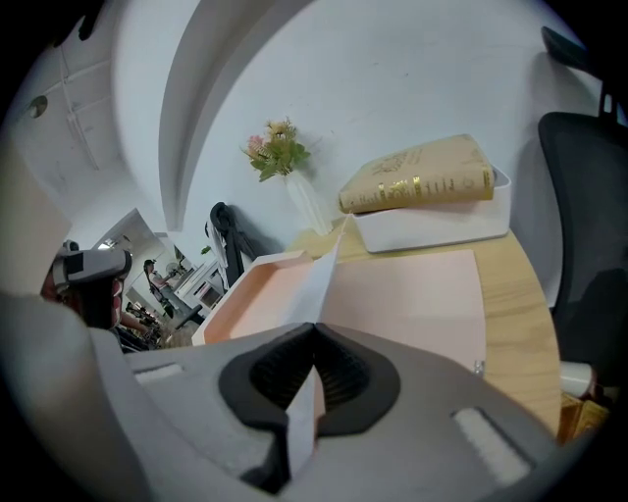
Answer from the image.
1. Find the distance between the surface at 257,165 and the surface at 271,200. (in inches)
10.6
2. Say which is more distant from the camera: the surface at 271,200 or the surface at 274,144.
surface at 271,200
3. Farther one, the surface at 257,165 or the surface at 209,293?
surface at 209,293
4. Range to the surface at 327,219? (in inches)
18.0
